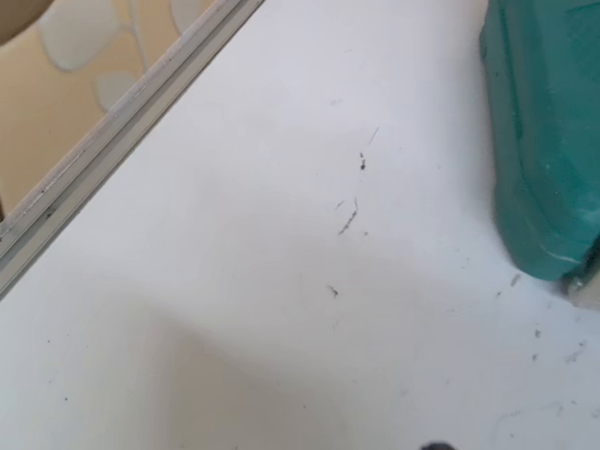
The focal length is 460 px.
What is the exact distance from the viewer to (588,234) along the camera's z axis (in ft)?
0.669

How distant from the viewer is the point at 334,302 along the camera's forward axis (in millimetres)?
225

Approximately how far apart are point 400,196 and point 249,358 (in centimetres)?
11.4

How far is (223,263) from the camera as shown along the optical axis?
22.8 centimetres

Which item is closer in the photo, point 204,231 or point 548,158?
point 548,158

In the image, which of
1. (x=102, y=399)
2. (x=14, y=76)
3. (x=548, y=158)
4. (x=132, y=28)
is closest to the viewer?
(x=102, y=399)

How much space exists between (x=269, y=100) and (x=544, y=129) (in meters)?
0.142

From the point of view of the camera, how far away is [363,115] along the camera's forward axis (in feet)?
0.946

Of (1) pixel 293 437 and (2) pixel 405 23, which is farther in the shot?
(2) pixel 405 23

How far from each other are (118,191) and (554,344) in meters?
0.215

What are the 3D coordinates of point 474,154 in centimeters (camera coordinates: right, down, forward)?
(9.0, -3.7, 28.0)

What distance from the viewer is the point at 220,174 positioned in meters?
0.256

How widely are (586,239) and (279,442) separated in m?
0.139

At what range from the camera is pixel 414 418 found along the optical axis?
0.204 meters

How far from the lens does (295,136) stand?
276 millimetres

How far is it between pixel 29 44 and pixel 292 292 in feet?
0.648

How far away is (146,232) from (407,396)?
139 mm

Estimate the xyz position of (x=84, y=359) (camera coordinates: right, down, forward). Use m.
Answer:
(-0.098, 0.058, 0.195)

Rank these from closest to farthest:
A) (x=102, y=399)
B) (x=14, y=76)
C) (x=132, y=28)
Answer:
1. (x=102, y=399)
2. (x=14, y=76)
3. (x=132, y=28)

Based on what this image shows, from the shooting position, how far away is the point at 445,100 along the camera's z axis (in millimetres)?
300

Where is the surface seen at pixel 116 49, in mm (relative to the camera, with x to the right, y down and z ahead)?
(-133, -119, 308)

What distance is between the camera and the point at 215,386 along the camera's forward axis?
0.198 metres

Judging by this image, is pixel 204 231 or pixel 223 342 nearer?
pixel 223 342
